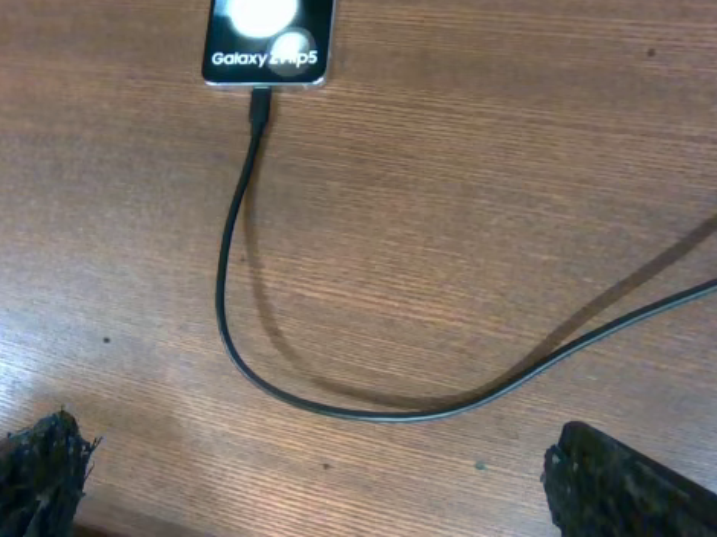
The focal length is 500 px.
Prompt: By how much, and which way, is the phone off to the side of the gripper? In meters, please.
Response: 0.029 m left

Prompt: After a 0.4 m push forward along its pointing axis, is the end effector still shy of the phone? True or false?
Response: False

